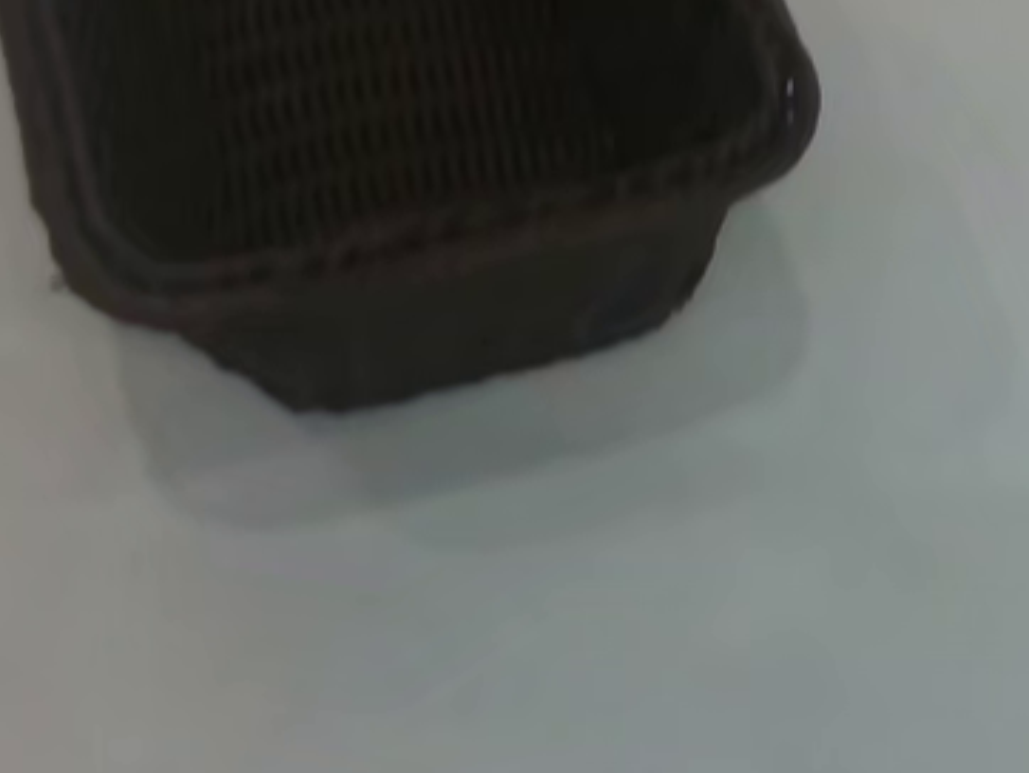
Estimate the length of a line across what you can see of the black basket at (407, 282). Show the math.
Real span ~ 19.7 cm
Edge pixels: (18, 117), (817, 117)
Span in pixels = 817 - 18 = 799 px
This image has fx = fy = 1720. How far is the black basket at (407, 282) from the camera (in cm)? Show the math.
Distance = focal length * real span / span in pixels = 1720 * 19.7 / 799 = 42.4 cm
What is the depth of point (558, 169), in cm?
55.6
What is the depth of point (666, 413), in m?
0.526
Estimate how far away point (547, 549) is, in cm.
49.9
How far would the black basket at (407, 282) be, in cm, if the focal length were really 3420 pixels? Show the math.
Distance = focal length * real span / span in pixels = 3420 * 19.7 / 799 = 84.3 cm
